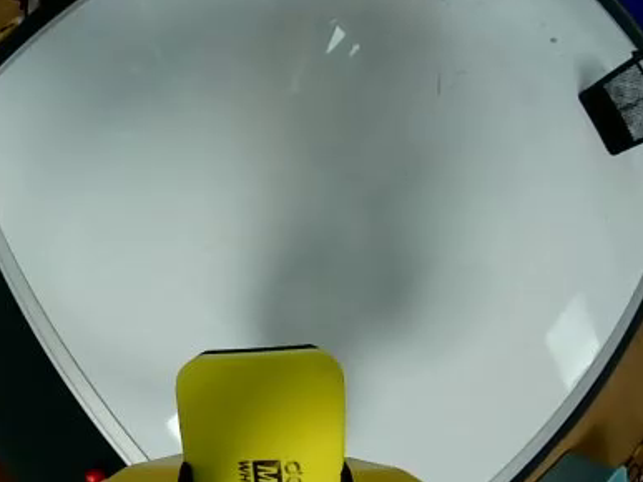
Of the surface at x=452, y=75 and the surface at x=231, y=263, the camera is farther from the surface at x=452, y=75.
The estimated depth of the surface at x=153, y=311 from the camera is 19 centimeters.
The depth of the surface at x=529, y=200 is 24 centimeters.
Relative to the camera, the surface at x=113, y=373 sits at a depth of 18 centimeters.
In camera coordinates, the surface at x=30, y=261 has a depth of 19 centimeters.
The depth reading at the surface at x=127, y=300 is 19 centimeters.
